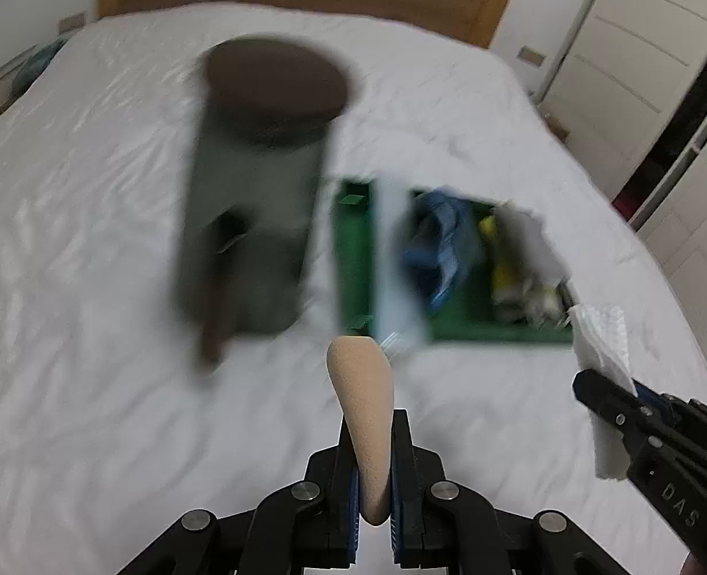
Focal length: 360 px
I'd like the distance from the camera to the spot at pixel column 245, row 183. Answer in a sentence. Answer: The scene depth at the spot at pixel column 245, row 183 is 7.0 inches.
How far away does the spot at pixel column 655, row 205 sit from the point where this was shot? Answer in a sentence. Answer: The depth of the spot at pixel column 655, row 205 is 39.5 inches.
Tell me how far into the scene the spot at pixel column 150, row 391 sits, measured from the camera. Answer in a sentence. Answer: In camera coordinates, the spot at pixel column 150, row 391 has a depth of 8.9 inches.
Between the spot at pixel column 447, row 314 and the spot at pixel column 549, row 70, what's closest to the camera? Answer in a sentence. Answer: For the spot at pixel column 447, row 314 versus the spot at pixel column 549, row 70, closer to the camera is the spot at pixel column 447, row 314.
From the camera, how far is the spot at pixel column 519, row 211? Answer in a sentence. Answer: The depth of the spot at pixel column 519, row 211 is 14.2 inches.
